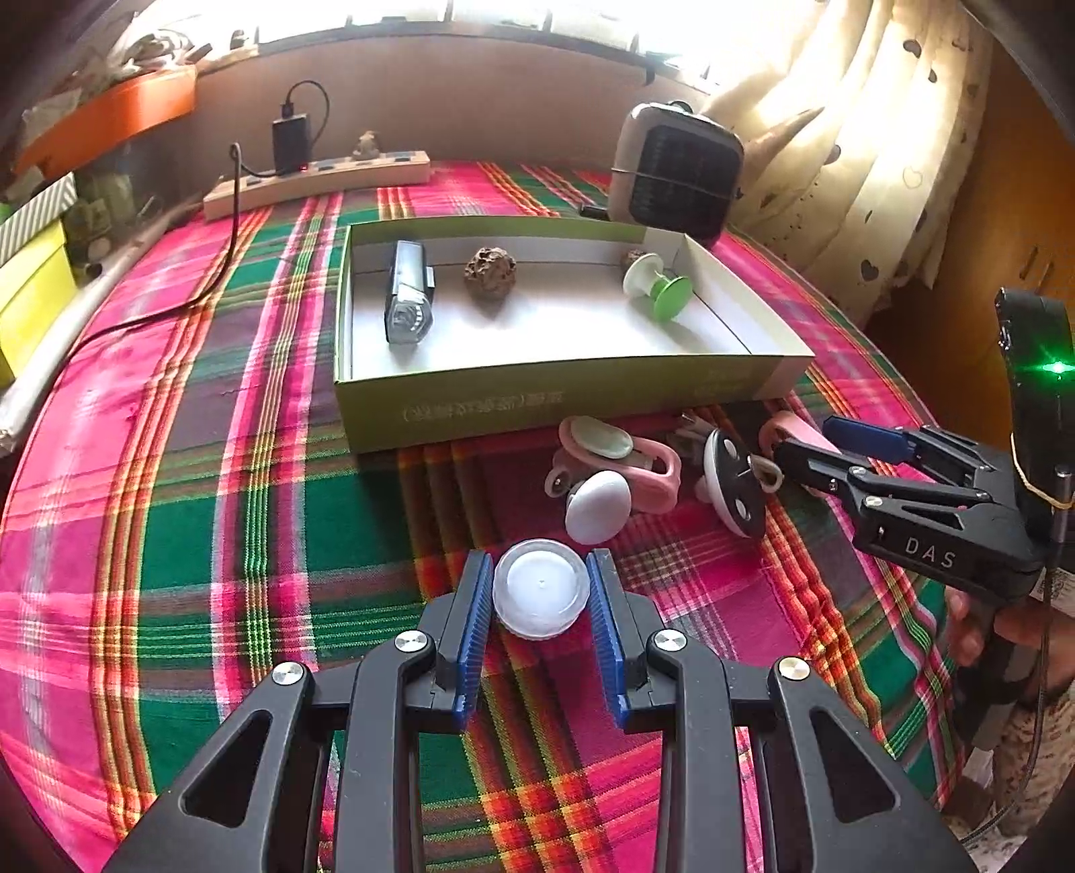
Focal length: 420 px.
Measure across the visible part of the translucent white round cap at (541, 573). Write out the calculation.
Actual size ≈ 3.0 cm
Edge pixels: (541, 538), (541, 640)
Size in the image = 640 - 538 = 102 px
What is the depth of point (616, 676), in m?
0.069
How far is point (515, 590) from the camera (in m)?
0.109
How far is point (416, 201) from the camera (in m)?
0.317
